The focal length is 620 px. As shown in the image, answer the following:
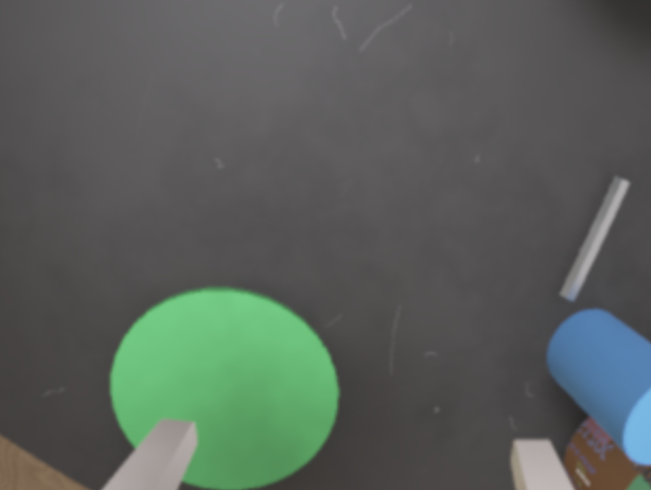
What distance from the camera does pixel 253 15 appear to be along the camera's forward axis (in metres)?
0.216

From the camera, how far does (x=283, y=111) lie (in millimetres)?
226

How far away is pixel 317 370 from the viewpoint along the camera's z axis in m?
0.252

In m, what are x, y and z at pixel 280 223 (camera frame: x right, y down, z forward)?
(-0.017, -0.008, 0.238)

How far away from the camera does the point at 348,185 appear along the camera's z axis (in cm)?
23.7

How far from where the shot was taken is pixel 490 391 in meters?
0.269

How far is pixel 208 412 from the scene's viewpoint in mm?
253

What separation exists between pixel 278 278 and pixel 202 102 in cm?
7.4

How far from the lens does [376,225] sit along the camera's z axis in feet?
0.795

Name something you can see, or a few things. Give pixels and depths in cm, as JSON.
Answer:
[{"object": "cylinder", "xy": [628, 387], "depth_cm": 20.6}, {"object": "coaster", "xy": [227, 385], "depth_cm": 25.0}]

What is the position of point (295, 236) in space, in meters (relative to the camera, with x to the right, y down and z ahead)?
(-0.012, -0.003, 0.240)

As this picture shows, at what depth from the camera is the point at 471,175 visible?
0.789ft
